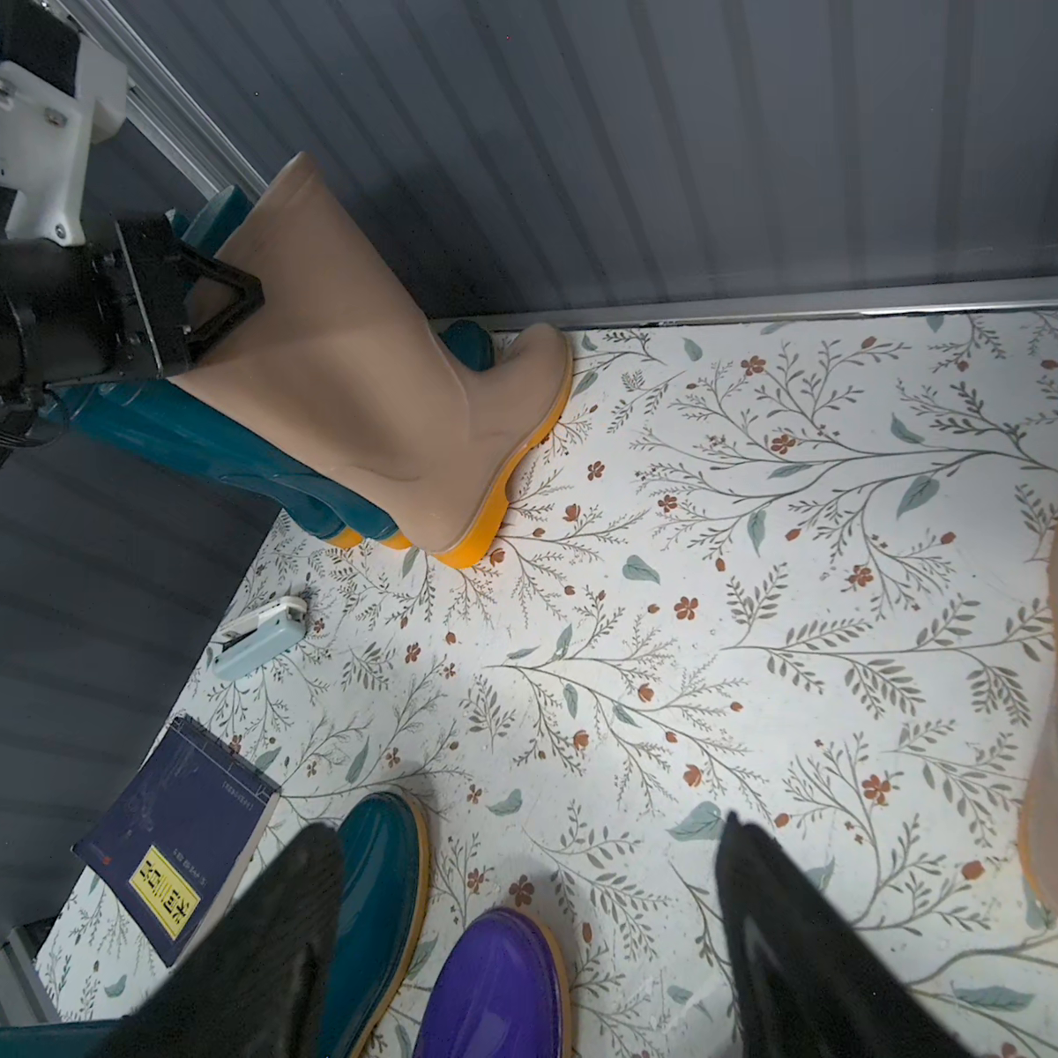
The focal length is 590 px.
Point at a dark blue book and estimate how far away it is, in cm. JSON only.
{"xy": [172, 843], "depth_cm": 52.1}
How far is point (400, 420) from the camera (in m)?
0.42
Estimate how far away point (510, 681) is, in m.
0.45
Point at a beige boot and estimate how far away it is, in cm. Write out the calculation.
Location: (337, 376)
Edges: (219, 254), (520, 457)
Size in pixels = √((520 - 219)² + (457 - 254)²) = 363 px
Real size ≈ 25.1 cm
Distance = focal length · real size / size in pixels = 590 · 25.1 / 363 = 40.8 cm
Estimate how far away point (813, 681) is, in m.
0.35
